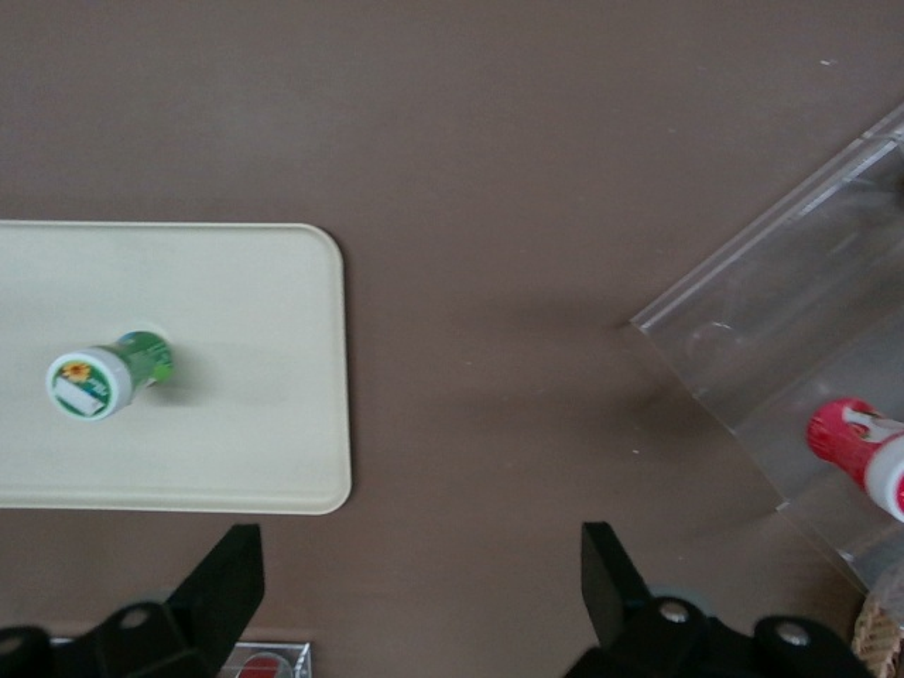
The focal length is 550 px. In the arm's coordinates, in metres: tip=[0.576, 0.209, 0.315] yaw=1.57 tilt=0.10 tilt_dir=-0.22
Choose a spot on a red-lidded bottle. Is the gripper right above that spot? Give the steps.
Red-lidded bottle: pixel (862, 456)
Going straight down, the gripper lands at: (457, 315)
Error right in the picture ~ 0.259 m
Error up in the picture ~ -0.068 m
Picture right, in the arm's axes = (cos(yaw), sin(yaw)) = (cos(1.57), sin(1.57)) = (0.001, 1.000)
Picture up, in the arm's axes = (-sin(yaw), cos(yaw)) = (-1.000, 0.001)
Move = error right * picture right + error up * picture up = 0.259 * (0.001, 1.000) + (-0.068) * (-1.000, 0.001) = (0.068, 0.259) m
Goal = tip + move = (0.576, 0.209) + (0.068, 0.259) = (0.644, 0.468) m
Length of the move = sqrt(0.068**2 + 0.259**2) = 0.268 m
Lined up (within 0.02 m)? 0.268 >= 0.02, so no
